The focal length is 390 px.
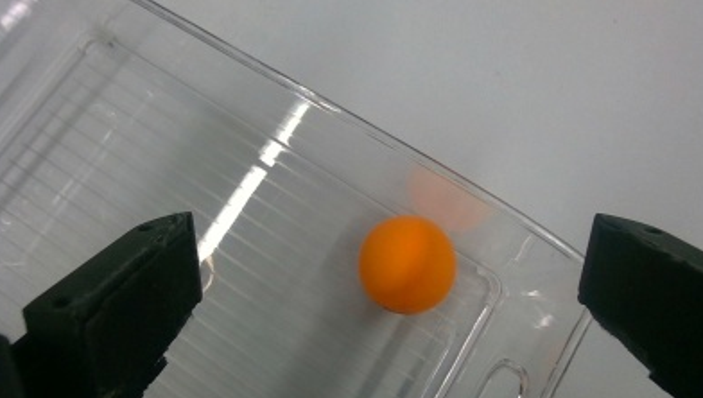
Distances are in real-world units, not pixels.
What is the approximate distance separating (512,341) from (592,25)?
176 millimetres

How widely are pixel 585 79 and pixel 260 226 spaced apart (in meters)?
0.189

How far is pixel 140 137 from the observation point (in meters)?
0.206

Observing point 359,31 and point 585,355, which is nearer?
point 585,355

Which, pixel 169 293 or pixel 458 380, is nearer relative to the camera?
pixel 169 293

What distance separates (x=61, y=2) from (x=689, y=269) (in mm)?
301

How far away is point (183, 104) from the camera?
0.209m

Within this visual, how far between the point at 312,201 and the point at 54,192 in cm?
13.5

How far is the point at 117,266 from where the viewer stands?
65 millimetres

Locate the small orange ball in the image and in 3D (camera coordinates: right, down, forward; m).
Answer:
(407,262), at (0.022, 0.024, 0.149)

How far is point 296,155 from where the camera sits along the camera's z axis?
0.665 ft

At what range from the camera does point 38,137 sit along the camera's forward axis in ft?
0.681

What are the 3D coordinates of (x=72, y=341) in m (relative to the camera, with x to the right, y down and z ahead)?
(-0.039, 0.020, 0.054)

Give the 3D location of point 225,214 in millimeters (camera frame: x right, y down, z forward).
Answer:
(-63, 8, 196)

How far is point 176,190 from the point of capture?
0.199 m

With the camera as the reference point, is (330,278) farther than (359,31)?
No

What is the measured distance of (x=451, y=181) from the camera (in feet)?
0.656

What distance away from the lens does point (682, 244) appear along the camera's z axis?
2.81 inches
